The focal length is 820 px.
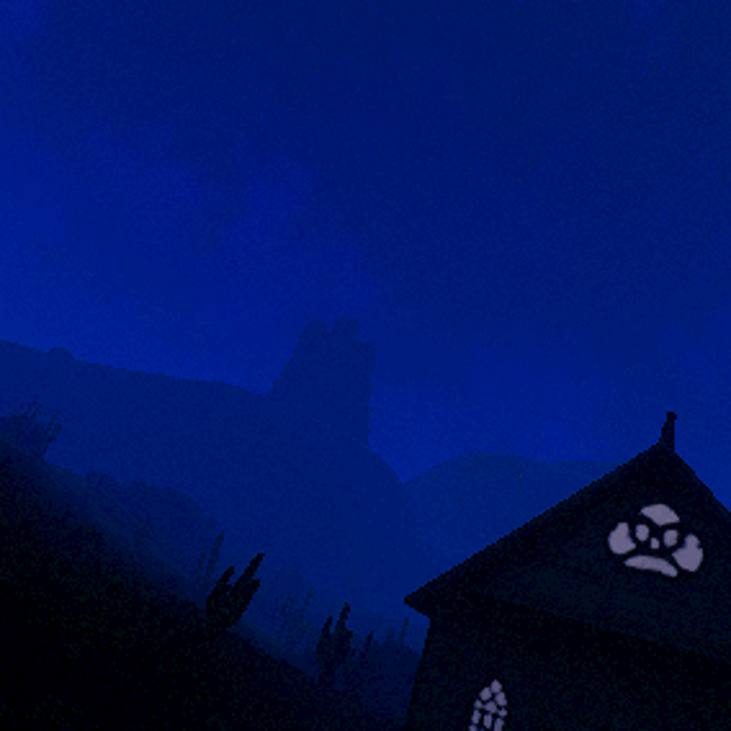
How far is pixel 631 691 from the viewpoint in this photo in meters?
20.2

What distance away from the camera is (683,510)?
21422 mm

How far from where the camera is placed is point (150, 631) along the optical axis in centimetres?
1845

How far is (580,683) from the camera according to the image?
20675 millimetres

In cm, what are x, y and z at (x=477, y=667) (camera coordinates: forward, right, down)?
(2180, 261, 755)

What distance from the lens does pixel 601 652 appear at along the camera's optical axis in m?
20.4

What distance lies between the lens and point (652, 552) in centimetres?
2119

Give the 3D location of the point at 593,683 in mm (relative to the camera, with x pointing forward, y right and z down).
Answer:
(20547, 5100, 7340)

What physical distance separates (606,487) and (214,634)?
1037 centimetres

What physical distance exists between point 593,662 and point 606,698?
2.64 ft

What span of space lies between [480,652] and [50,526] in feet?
56.0

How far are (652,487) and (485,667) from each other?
6178 mm

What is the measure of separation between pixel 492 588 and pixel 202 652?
7.72m

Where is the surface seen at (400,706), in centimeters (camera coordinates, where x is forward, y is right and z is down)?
(4923, 154, 1944)

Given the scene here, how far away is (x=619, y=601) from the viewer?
21123 mm

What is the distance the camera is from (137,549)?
199 feet

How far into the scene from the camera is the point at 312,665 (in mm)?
53783
